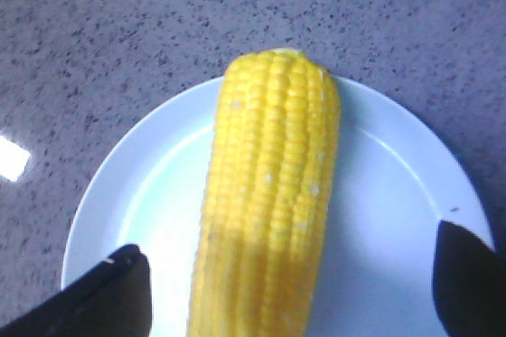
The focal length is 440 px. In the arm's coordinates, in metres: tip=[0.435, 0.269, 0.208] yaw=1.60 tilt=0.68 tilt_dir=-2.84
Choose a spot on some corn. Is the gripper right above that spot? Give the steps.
Corn: pixel (269, 177)
Where the gripper would land: (338, 277)
Error right in the image ≈ -0.016 m
Error up in the image ≈ 0.034 m
Image right, in the arm's axes = (cos(yaw), sin(yaw)) = (cos(1.60), sin(1.60)) = (-0.029, 1.000)
Image up, in the arm's axes = (-sin(yaw), cos(yaw)) = (-1.000, -0.029)
Move = error right × image right + error up × image up = -0.016 × (-0.029, 1.000) + 0.034 × (-1.000, -0.029) = (-0.034, -0.017) m
New position = tip + move = (0.435, 0.269) + (-0.034, -0.017) = (0.401, 0.252) m
Length of the move = √((-0.034)² + (-0.017)²) = 0.038 m
Lined up (within 0.02 m)? 0.038 ≥ 0.02, so no
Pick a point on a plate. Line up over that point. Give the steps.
Plate: pixel (374, 328)
Where the gripper would land: (338, 277)
Error right in the image ≈ 0.013 m
Error up in the image ≈ -0.021 m
Image right, in the arm's axes = (cos(yaw), sin(yaw)) = (cos(1.60), sin(1.60)) = (-0.029, 1.000)
Image up, in the arm's axes = (-sin(yaw), cos(yaw)) = (-1.000, -0.029)
Move = error right × image right + error up × image up = 0.013 × (-0.029, 1.000) + (-0.021) × (-1.000, -0.029) = (0.021, 0.014) m
New position = tip + move = (0.435, 0.269) + (0.021, 0.014) = (0.456, 0.283) m
Length of the move = √(0.021² + 0.014²) = 0.025 m
Lined up before the move (within 0.02 m)? 0.025 ≥ 0.02, so no
